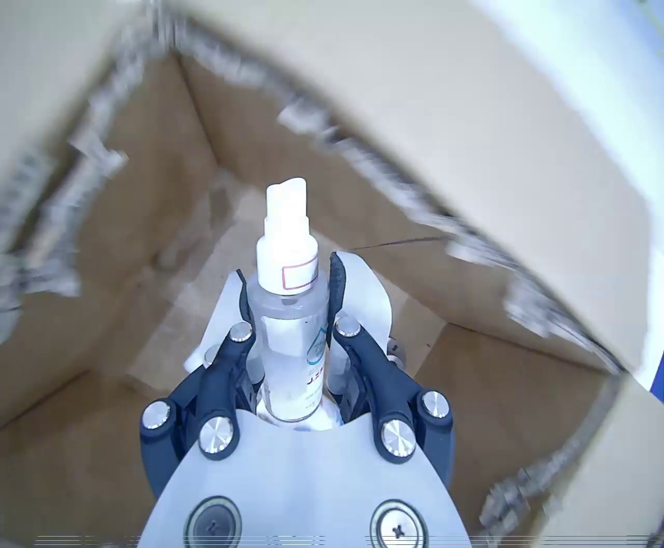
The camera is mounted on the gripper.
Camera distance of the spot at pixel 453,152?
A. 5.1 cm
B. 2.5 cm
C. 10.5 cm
C
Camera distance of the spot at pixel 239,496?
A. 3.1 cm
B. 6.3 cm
B
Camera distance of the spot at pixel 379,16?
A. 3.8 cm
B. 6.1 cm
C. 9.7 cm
C
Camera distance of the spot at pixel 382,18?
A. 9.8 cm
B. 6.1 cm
A
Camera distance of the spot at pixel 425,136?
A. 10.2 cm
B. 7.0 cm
A
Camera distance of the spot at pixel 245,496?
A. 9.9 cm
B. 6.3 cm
B
